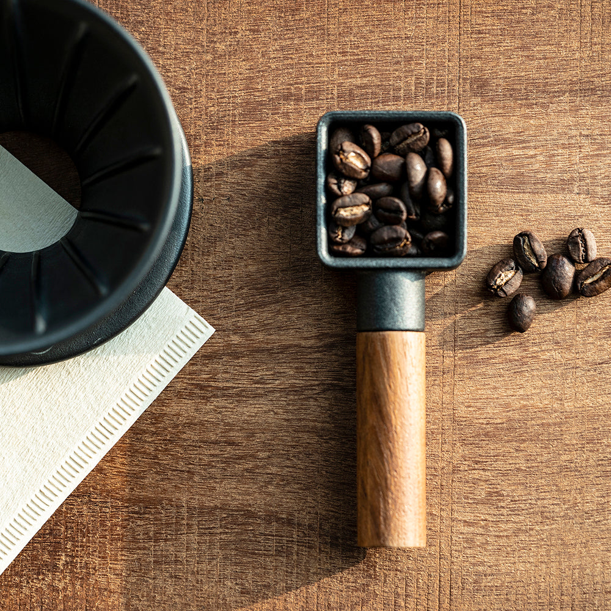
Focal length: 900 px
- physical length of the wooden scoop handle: 5.3 centimeters.
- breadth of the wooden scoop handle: 1.6 centimeters.
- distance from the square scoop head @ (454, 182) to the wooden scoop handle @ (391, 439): 6.5 centimeters.
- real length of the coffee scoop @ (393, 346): 10.7 centimeters.
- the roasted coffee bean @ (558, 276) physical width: 0.8 centimeters.
